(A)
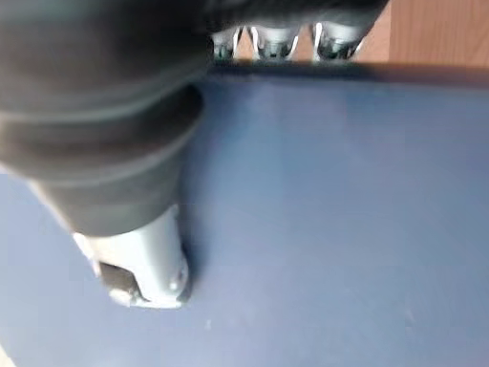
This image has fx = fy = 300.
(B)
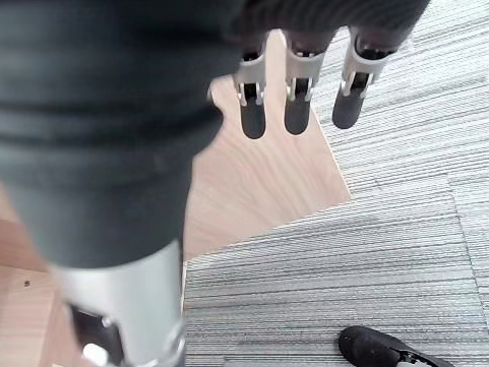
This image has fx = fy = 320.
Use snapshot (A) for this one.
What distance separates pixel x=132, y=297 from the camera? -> ~9.6 centimeters
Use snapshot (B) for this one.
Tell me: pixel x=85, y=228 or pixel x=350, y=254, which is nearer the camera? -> Pixel x=85, y=228
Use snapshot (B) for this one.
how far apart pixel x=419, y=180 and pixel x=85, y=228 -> ~70.7 centimeters
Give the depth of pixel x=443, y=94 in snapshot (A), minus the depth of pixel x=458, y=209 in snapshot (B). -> -53.3 centimeters
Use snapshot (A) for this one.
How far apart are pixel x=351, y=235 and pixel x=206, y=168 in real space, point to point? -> ~4.7 centimeters
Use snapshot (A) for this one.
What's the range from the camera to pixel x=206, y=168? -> ~9.1 centimeters
